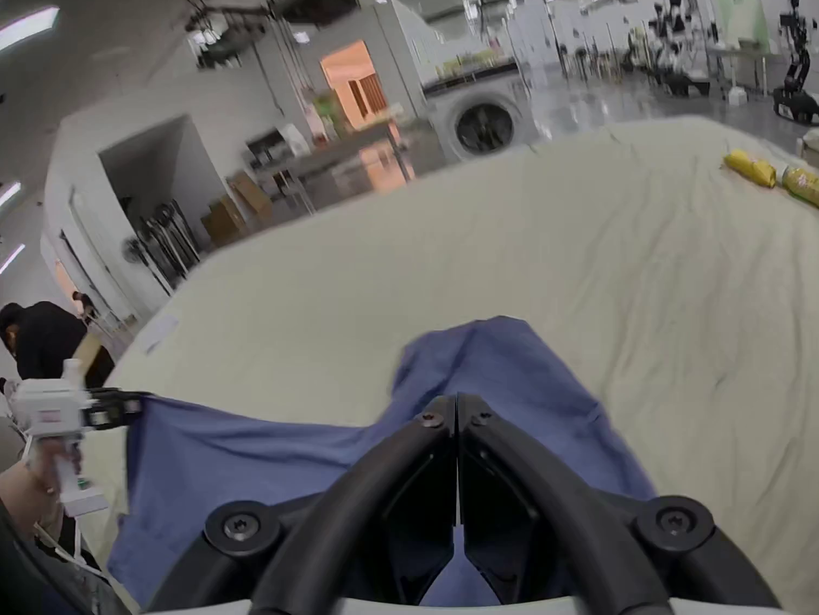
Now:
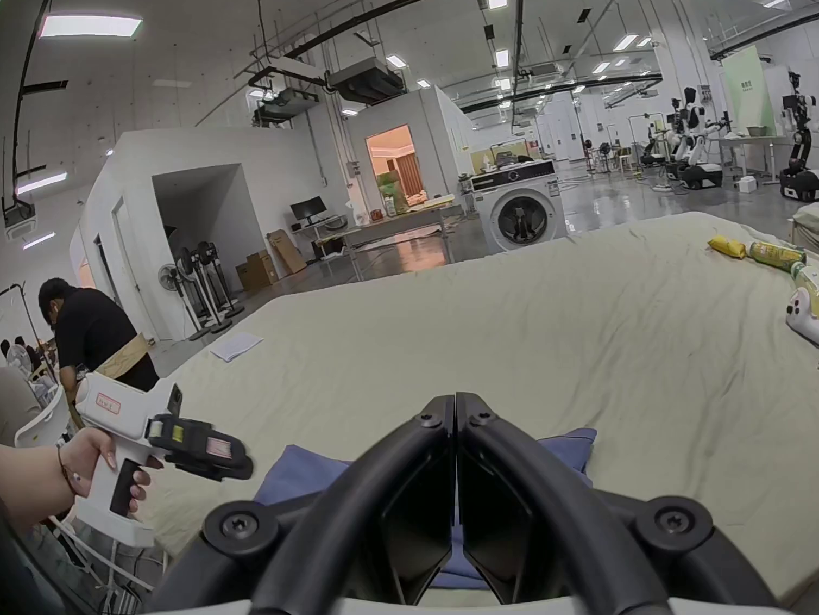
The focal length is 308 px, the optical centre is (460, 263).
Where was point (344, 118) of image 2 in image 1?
[294, 44]
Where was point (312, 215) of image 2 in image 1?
[269, 148]
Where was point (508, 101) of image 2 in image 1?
[475, 10]
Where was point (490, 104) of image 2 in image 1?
[456, 13]
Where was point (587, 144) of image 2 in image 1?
[562, 49]
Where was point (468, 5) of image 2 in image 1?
out of view
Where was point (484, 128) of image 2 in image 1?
[451, 38]
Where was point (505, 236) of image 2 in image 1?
[466, 146]
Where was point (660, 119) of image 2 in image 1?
[640, 26]
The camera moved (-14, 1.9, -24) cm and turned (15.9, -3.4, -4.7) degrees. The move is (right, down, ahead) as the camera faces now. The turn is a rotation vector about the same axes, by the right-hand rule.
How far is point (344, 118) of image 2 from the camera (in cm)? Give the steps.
Same point in image 1: (294, 44)
Lens distortion: too large to triangulate
Depth by eye: about 665.6 cm
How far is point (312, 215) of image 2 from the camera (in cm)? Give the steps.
Same point in image 1: (269, 148)
Lens distortion: too large to triangulate
Depth by eye: about 575.3 cm
